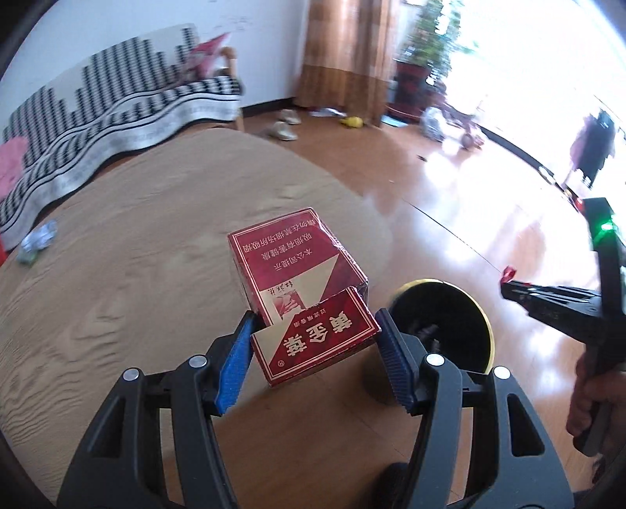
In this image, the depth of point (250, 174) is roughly 0.330m.
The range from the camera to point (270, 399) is 0.512m.
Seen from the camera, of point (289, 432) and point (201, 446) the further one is point (289, 432).
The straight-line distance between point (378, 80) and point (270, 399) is 2.004m.
